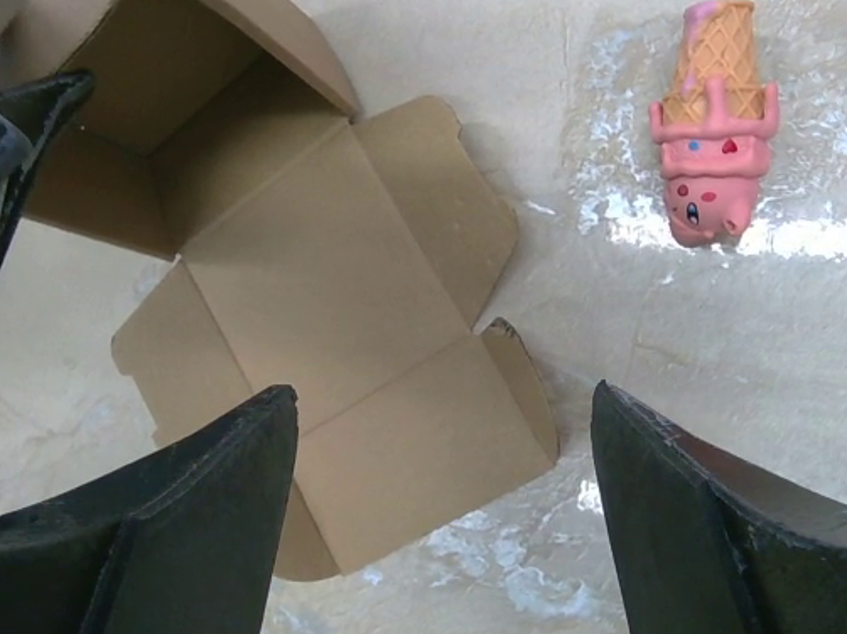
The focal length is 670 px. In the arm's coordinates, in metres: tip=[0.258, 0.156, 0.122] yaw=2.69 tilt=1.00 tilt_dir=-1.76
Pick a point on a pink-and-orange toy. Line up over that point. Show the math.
Pink-and-orange toy: pixel (716, 118)
Where the gripper would land: (553, 386)
Offset right in the picture ≈ 0.060 m
Offset up in the picture ≈ 0.080 m
Picture right, in the arm's axes = (cos(yaw), sin(yaw)) = (cos(2.69), sin(2.69)) = (-0.900, 0.436)
Picture up, in the arm's axes = (-sin(yaw), cos(yaw)) = (-0.436, -0.900)
Move = offset right · picture right + offset up · picture up = 0.060 · (-0.900, 0.436) + 0.080 · (-0.436, -0.900) = (-0.089, -0.046) m
New position = tip + move = (0.258, 0.156) + (-0.089, -0.046) = (0.169, 0.110) m
Distance to move = √((-0.089)² + (-0.046)²) = 0.100 m
Lined up before the move (within 0.02 m)? 0.100 ≥ 0.02, so no
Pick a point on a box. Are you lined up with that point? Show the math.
Box: pixel (341, 245)
Where the gripper would land: (553, 386)
Offset right in the picture ≈ -0.086 m
Offset up in the picture ≈ 0.058 m
Picture right, in the arm's axes = (cos(yaw), sin(yaw)) = (cos(2.69), sin(2.69)) = (-0.900, 0.436)
Picture up, in the arm's axes = (-sin(yaw), cos(yaw)) = (-0.436, -0.900)
Move = offset right · picture right + offset up · picture up = -0.086 · (-0.900, 0.436) + 0.058 · (-0.436, -0.900) = (0.052, -0.090) m
New position = tip + move = (0.258, 0.156) + (0.052, -0.090) = (0.310, 0.066) m
Distance to move = √(0.052² + (-0.090)²) = 0.104 m
Lined up (within 0.02 m)? 0.104 ≥ 0.02, so no
